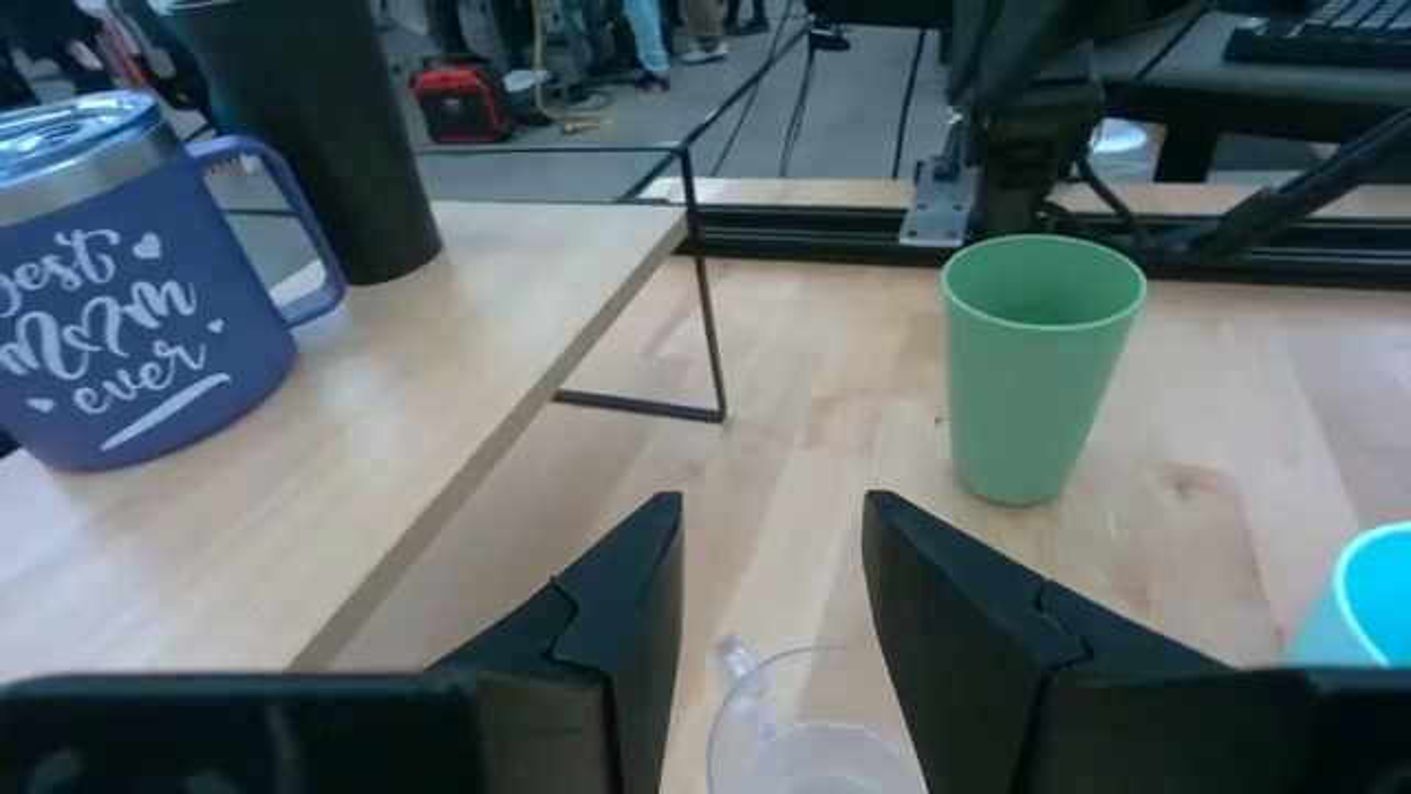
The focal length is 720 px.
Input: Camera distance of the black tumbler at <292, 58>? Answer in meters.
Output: 0.290 m
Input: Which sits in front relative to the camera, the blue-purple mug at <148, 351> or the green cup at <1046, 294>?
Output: The blue-purple mug
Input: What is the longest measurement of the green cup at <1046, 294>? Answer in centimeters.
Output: 13.1 cm
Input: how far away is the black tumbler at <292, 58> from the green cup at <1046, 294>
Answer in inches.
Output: 14.0 in
